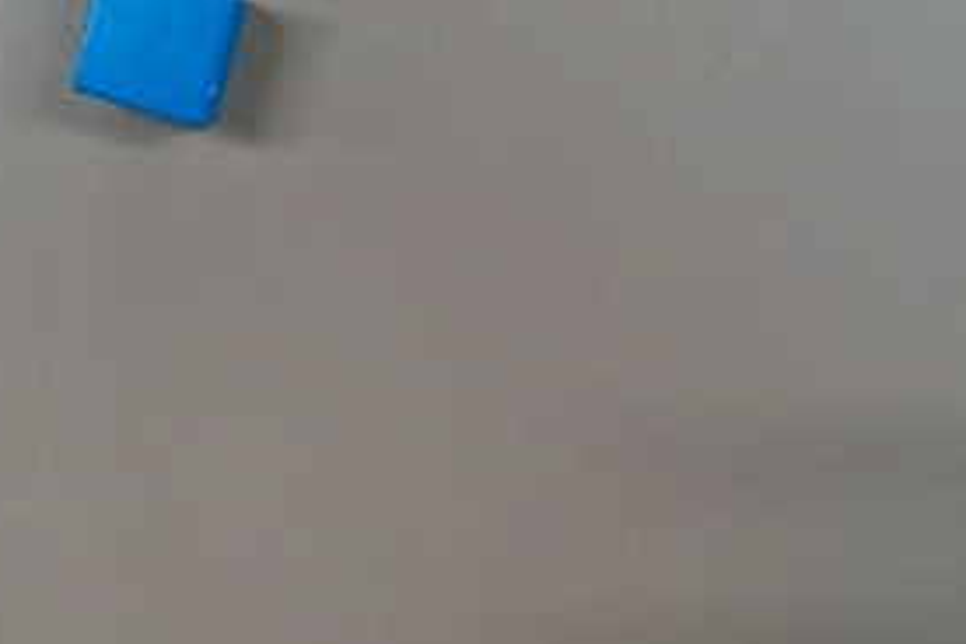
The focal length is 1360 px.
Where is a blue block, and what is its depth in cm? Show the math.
Location: (166, 26)
Edge pixels: (88, 19), (229, 63)
Span in the image = sqrt((229 - 88)^2 + (63 - 19)^2) = 148 px
Real span ≈ 5.1 cm
Distance from the camera = focal length * real span / span in the image = 1360 * 5.1 / 148 = 46.9 cm
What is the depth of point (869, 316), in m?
0.54
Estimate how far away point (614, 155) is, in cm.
52.8
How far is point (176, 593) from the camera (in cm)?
57.4
